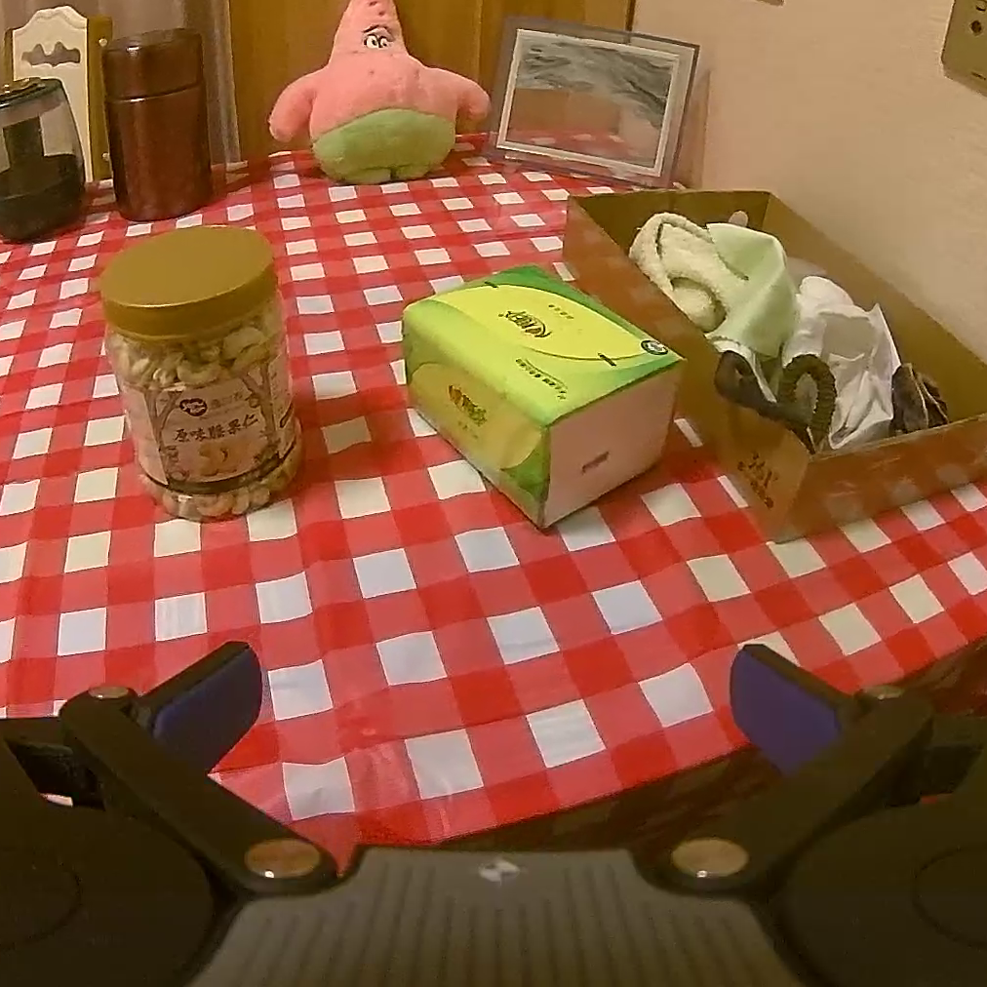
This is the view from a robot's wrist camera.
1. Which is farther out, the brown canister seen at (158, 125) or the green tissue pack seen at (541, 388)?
brown canister
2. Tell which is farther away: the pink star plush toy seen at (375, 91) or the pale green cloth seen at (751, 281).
pink star plush toy
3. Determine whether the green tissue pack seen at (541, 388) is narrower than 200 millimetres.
Yes.
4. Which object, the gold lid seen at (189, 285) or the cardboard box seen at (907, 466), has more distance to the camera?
cardboard box
